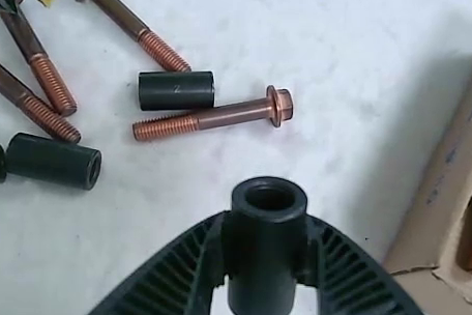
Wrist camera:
**Question:** If this photo were printed on thin paper and viewed from the back against a light, which side would the cardboard box at (452,192) be on, right or left?
**Answer:** Left.

**Question:** Would a small pan to the right move the cardboard box at (452,192) closer to the edge of the picture?
**Answer:** No.

